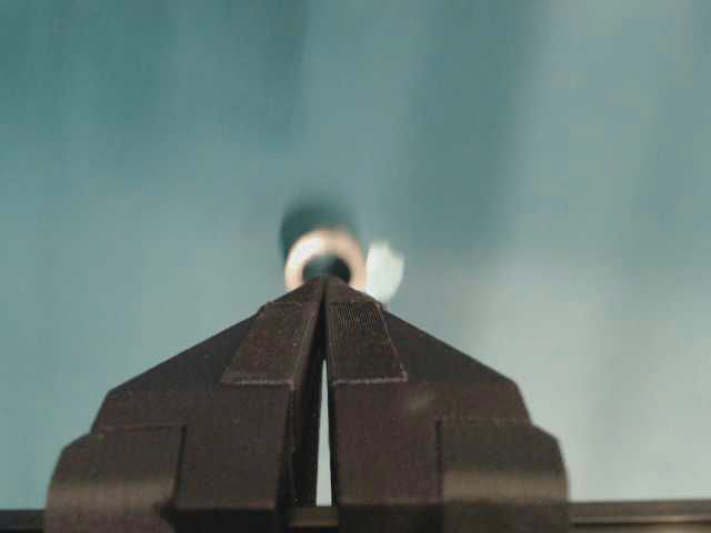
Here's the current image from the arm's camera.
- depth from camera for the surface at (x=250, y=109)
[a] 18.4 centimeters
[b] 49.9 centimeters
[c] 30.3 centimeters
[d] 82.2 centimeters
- [a] 18.4 centimeters
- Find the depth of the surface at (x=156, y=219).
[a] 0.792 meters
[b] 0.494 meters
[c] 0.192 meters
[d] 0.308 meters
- [c] 0.192 meters
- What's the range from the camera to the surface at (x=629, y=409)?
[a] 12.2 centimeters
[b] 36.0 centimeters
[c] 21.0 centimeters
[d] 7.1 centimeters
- [c] 21.0 centimeters
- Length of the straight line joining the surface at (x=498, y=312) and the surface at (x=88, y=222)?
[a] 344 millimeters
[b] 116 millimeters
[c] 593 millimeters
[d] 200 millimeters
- [b] 116 millimeters
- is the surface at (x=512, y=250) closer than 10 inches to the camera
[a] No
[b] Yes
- [b] Yes
